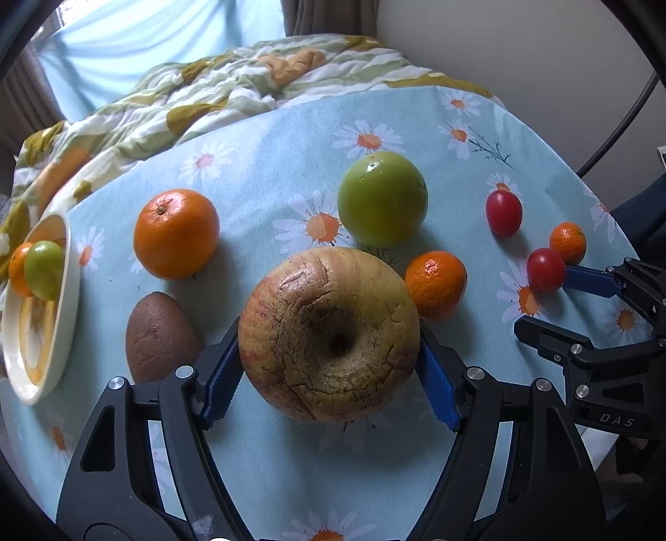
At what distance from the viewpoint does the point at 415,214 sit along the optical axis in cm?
13.0

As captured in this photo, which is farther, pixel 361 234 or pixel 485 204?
pixel 485 204

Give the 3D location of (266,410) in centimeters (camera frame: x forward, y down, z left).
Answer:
(11.6, 8.4, 3.5)

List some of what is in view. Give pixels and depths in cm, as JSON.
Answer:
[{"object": "brown kiwi", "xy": [160, 337], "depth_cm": 10.1}, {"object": "big wrinkled apple", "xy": [329, 333], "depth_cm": 8.1}, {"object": "daisy-print tablecloth", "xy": [266, 174], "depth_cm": 19.0}, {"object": "green apple", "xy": [383, 204], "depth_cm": 12.5}, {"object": "small mandarin", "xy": [435, 283], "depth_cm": 11.5}, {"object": "large mandarin", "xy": [176, 232], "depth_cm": 12.1}]

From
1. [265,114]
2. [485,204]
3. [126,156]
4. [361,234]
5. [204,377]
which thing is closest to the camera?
[204,377]

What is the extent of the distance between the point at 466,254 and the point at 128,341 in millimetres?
214

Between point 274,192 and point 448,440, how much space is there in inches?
7.83

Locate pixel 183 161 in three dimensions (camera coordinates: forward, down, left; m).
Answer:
(0.205, -0.089, 0.141)

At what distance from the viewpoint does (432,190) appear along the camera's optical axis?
0.595 ft

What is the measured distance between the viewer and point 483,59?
516mm

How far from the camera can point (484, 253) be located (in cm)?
15.6

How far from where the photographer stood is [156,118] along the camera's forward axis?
481 mm

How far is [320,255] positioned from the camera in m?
0.09

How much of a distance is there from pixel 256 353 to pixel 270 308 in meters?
0.02

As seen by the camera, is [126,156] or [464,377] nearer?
[464,377]

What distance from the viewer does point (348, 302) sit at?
0.265 ft

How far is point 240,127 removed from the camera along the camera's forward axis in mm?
223

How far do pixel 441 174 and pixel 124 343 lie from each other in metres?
0.27
